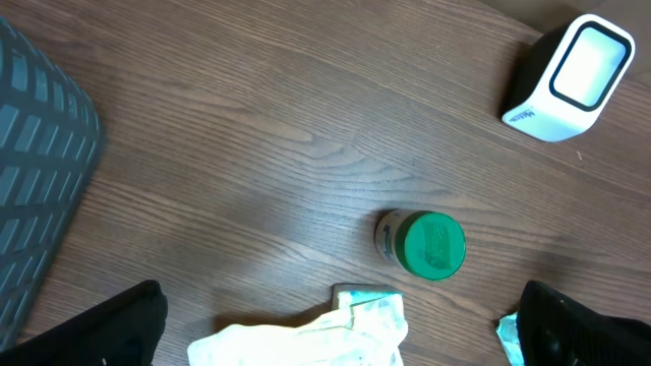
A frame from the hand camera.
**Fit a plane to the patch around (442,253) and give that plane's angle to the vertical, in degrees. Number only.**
89

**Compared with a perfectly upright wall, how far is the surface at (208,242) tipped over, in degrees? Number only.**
90

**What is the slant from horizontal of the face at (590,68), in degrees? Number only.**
17

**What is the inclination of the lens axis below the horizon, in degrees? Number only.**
79

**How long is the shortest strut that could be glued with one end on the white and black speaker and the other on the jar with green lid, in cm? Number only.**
17.5

